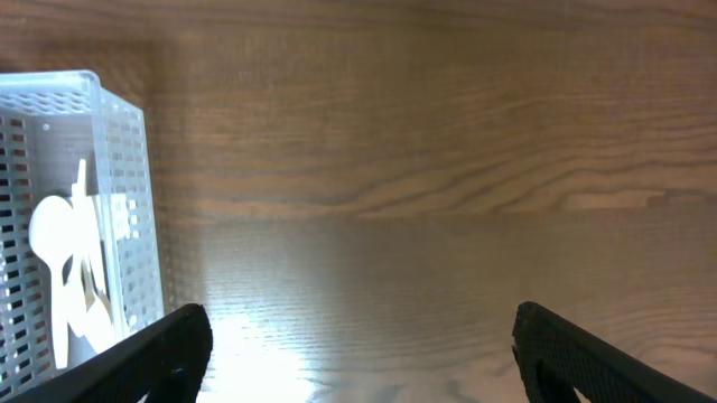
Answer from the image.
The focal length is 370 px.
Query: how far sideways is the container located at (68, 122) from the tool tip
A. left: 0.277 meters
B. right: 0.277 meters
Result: A. left: 0.277 meters
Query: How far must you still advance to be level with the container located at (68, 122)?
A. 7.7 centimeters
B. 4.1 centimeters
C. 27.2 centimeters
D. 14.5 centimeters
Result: C. 27.2 centimeters
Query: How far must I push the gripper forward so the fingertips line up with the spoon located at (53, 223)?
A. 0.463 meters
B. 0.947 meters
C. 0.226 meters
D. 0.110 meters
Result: C. 0.226 meters
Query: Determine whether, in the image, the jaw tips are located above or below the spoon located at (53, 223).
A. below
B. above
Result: A. below
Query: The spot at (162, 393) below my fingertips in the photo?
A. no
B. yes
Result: B. yes
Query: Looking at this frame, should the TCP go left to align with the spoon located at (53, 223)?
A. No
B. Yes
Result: B. Yes
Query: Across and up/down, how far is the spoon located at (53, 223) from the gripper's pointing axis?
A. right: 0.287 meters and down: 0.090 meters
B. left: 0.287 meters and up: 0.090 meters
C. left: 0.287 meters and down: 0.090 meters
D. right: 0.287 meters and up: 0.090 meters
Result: C. left: 0.287 meters and down: 0.090 meters
